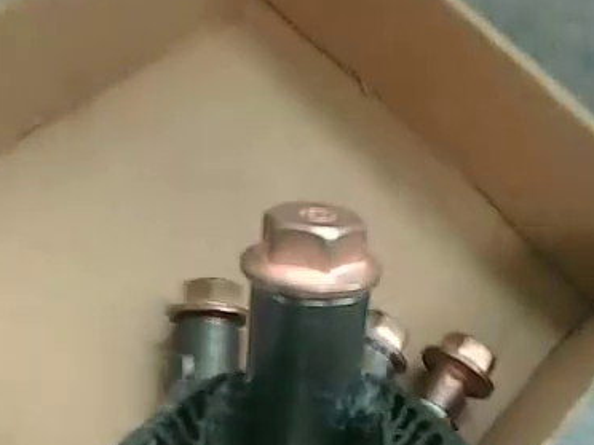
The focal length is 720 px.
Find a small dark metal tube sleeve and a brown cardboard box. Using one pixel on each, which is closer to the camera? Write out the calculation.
Small dark metal tube sleeve: at (307, 343), depth ≈ 10.6 cm
Brown cardboard box: at (79, 149), depth ≈ 20.3 cm
Comparison: 10.6 < 20.3
Closer: small dark metal tube sleeve
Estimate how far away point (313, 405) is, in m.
0.109
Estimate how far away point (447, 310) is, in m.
0.205
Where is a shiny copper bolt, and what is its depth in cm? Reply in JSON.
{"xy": [459, 364], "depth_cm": 17.9}
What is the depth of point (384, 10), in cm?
20.1
